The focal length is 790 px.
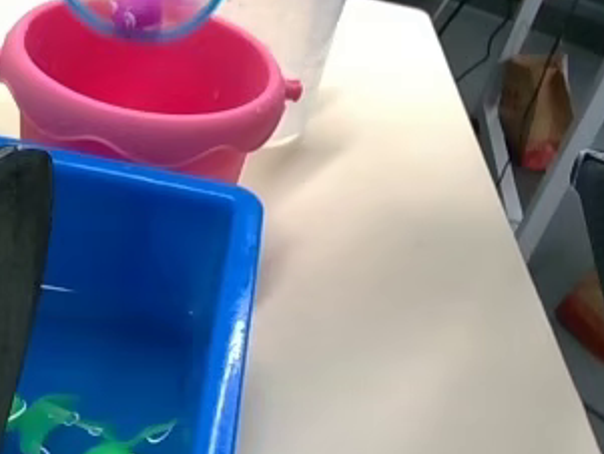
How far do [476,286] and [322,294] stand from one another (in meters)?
0.09

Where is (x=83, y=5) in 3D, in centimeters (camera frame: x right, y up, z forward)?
(-8.9, 9.0, 31.7)

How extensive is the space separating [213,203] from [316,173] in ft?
0.60

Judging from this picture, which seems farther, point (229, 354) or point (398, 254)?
point (398, 254)

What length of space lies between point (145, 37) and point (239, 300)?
0.14m

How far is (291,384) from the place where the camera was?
0.31 metres

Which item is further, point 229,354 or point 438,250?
point 438,250

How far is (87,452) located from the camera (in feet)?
0.79

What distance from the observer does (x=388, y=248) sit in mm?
409

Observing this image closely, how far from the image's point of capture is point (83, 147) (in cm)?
29.5

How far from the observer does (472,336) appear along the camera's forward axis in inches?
14.68

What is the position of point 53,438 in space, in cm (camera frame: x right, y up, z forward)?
(-7.9, -6.7, 24.7)

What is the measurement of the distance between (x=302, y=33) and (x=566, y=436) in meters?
0.23

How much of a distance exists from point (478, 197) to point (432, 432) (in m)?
0.19

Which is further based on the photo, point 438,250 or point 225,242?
point 438,250

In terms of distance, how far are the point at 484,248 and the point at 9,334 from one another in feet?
1.23

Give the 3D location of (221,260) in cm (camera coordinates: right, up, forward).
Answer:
(-2.9, -1.2, 28.3)

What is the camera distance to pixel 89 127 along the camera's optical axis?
290mm

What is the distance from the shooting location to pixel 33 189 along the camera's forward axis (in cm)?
9.0

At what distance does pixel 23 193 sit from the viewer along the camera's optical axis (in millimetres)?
84

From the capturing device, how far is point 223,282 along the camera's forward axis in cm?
24.8
